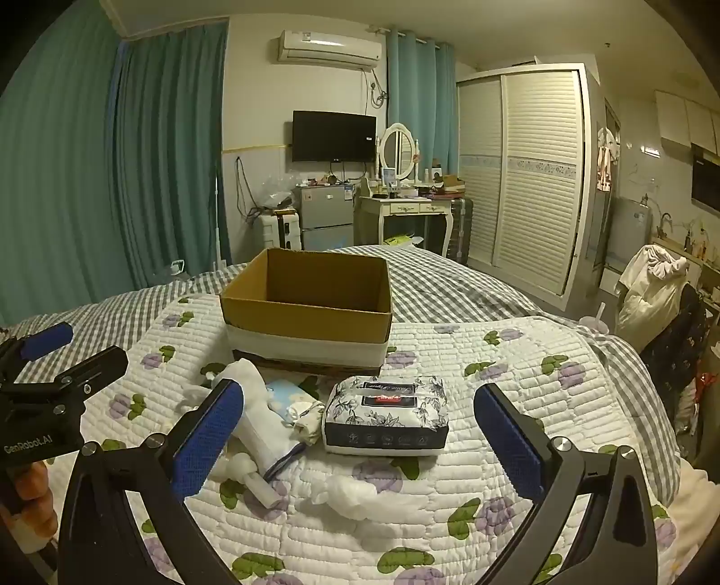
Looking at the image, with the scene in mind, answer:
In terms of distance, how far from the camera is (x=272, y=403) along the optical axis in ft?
0.958

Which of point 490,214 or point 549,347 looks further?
point 490,214

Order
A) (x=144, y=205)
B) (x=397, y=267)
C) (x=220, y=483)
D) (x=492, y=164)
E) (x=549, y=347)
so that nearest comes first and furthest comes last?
(x=220, y=483)
(x=549, y=347)
(x=397, y=267)
(x=144, y=205)
(x=492, y=164)

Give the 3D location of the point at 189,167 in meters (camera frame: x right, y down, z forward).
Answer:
(-1.325, -1.047, 1.683)

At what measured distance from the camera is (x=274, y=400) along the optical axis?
0.972 feet

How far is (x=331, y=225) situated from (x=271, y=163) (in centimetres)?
72.8

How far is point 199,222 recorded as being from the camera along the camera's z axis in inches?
74.53

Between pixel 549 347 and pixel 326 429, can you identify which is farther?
pixel 549 347

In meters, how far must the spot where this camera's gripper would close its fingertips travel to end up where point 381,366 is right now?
0.242

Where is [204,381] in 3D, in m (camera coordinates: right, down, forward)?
(-0.218, 0.112, 0.335)

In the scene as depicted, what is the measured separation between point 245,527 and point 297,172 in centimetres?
227.1

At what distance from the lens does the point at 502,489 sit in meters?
0.198

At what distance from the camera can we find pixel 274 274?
487mm

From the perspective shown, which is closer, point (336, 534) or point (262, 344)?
point (336, 534)

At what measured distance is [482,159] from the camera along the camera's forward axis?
7.379 feet

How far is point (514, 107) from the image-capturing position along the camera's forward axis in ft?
5.556

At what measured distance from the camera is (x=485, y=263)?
2.536 meters

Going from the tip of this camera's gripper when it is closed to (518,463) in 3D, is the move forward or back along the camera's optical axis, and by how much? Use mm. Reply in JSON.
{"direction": "back", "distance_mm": 66}

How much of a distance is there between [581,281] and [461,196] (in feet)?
4.405

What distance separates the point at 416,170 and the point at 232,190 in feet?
5.401

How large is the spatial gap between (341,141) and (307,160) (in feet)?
1.074

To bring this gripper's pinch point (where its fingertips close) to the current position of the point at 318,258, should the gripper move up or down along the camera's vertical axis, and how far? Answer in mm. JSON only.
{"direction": "up", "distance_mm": 113}

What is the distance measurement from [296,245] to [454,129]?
81.35 inches

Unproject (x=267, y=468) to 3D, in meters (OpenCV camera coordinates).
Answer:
(-0.083, 0.151, 0.209)

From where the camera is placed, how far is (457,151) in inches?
98.07

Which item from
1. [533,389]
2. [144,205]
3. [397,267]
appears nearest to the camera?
[533,389]

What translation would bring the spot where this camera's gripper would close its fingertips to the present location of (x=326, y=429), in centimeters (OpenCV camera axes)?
(-3.0, 7.8, 10.1)
